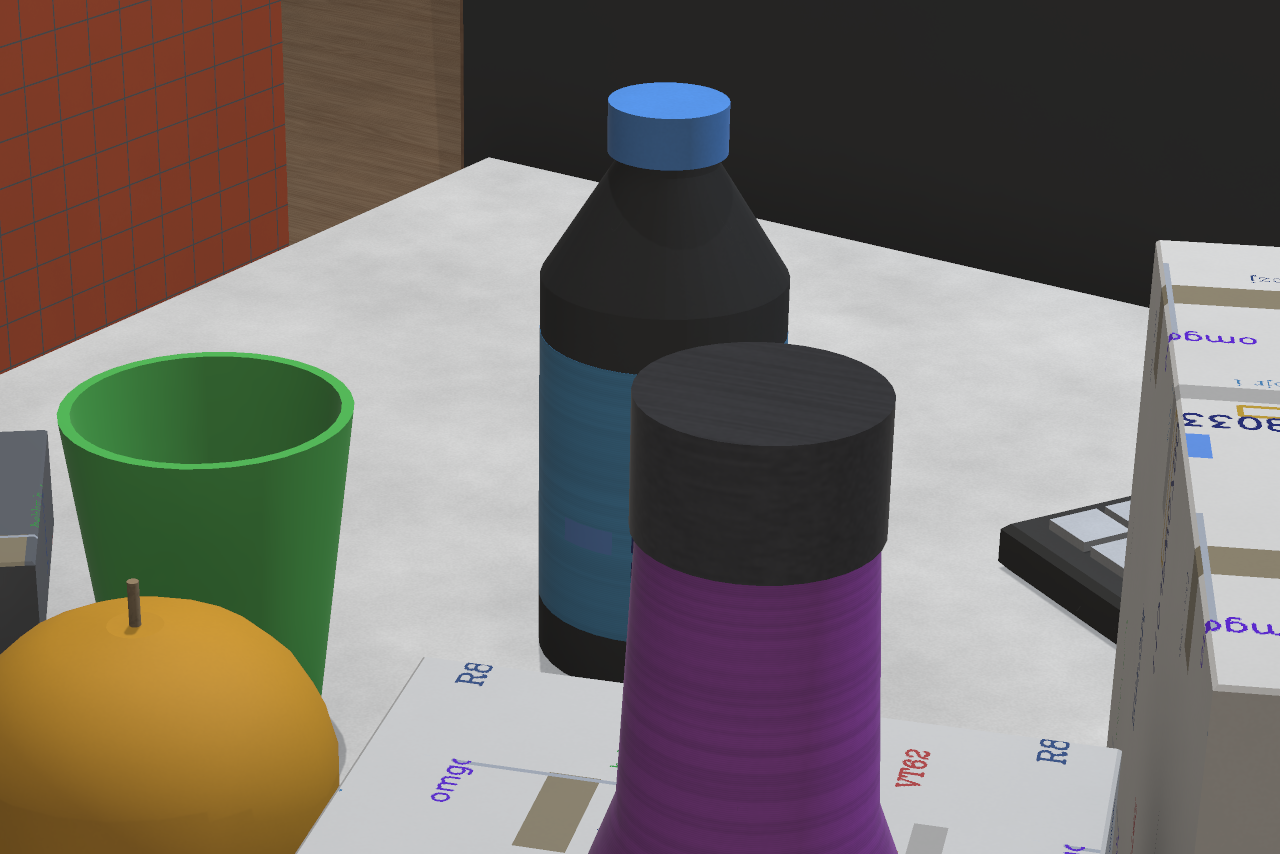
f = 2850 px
camera-to-cup at (x=215, y=512) distance (m) = 0.66
depth of the surface at (x=1257, y=523) (m) = 0.49
larger camera distance the surface at (x=247, y=427) or the surface at (x=312, y=198) = surface at (x=312, y=198)
nearer to lens (the surface at (x=271, y=615) / the surface at (x=1191, y=524)) = surface at (x=1191, y=524)
lens-to-surface at (x=291, y=415) distance (m) = 0.71
